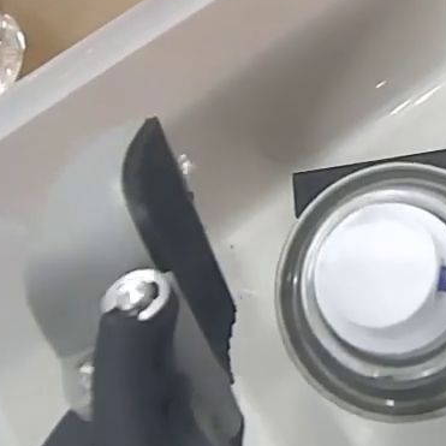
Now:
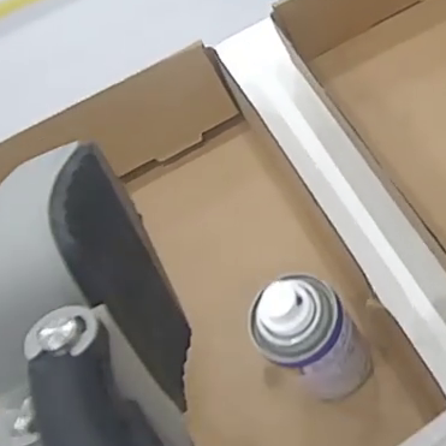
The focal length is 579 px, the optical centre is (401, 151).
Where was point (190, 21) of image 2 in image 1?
out of view
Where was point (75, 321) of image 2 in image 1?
on the gripper
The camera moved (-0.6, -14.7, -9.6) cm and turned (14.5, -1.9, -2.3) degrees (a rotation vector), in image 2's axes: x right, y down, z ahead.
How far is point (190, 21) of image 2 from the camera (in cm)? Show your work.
Match in image 1: out of view, so can't triangulate
Depth by eye ≈ 181.8 cm
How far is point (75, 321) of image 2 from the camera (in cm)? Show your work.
Match in image 1: it moves with the camera, so can't triangulate
Depth by eye ≈ 8.8 cm
